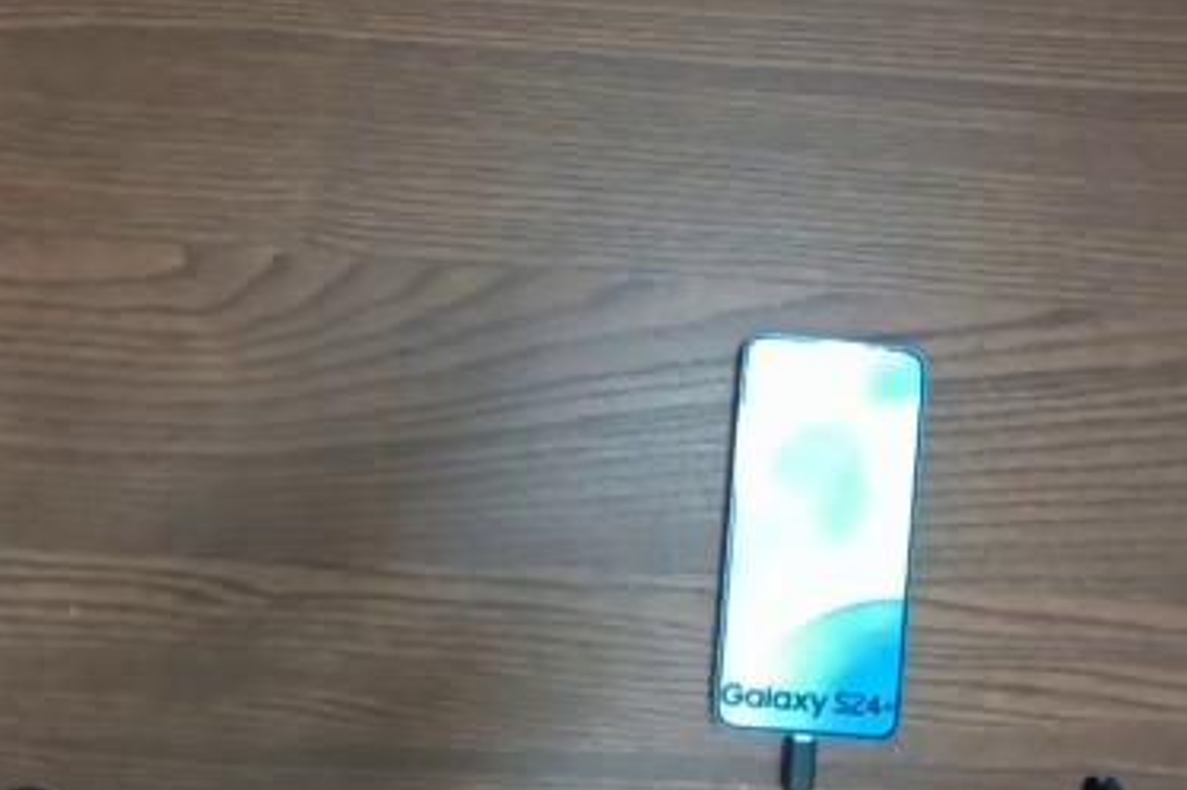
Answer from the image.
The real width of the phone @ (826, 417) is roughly 7.5 centimeters.
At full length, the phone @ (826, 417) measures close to 15.8 centimeters.
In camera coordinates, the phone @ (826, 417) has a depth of 41.3 centimeters.
